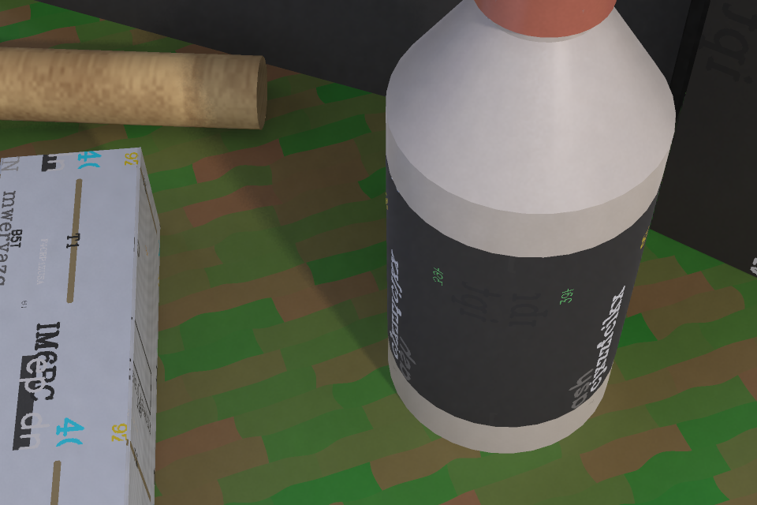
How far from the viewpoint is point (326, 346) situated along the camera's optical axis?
1.179 feet

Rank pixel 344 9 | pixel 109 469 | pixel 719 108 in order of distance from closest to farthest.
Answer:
pixel 109 469 → pixel 719 108 → pixel 344 9

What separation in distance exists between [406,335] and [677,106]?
0.441 feet

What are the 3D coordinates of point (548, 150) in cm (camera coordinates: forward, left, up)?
(24.9, -3.5, 2.1)

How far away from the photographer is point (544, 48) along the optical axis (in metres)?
0.242

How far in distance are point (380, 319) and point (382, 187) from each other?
5.3 cm

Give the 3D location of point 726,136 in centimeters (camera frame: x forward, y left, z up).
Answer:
(33.9, -9.9, 3.3)

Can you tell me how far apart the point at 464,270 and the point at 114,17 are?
0.228m

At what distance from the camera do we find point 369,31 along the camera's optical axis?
15.83 inches

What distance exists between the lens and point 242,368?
355mm

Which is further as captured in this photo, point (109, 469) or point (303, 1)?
point (303, 1)

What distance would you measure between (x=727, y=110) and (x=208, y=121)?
0.169m

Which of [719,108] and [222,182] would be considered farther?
[222,182]

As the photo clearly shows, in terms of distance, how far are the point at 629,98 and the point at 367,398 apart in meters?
0.134

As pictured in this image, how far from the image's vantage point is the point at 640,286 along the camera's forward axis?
0.372m

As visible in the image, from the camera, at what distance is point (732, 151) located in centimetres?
34.2

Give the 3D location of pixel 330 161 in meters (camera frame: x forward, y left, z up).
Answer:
(0.405, 0.016, 0.031)

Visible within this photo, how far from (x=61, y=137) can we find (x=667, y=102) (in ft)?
0.745

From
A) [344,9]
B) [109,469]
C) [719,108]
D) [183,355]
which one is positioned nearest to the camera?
[109,469]

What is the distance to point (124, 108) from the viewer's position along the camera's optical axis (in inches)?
15.73

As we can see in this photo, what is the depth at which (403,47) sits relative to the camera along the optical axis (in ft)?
1.319

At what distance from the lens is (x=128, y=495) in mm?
288

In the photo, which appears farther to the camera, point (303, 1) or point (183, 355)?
point (303, 1)
